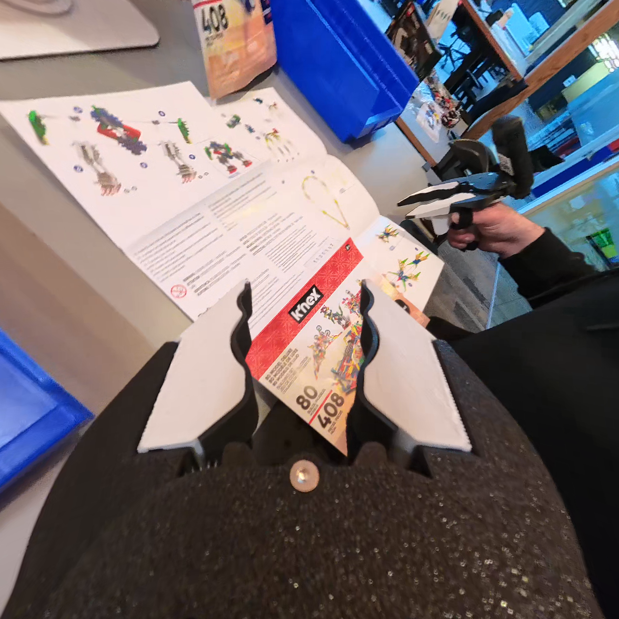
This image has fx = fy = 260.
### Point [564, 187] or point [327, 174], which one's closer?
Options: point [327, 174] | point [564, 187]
point [327, 174]

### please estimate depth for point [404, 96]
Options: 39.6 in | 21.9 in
21.9 in

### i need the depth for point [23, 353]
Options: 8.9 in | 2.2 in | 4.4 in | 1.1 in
4.4 in

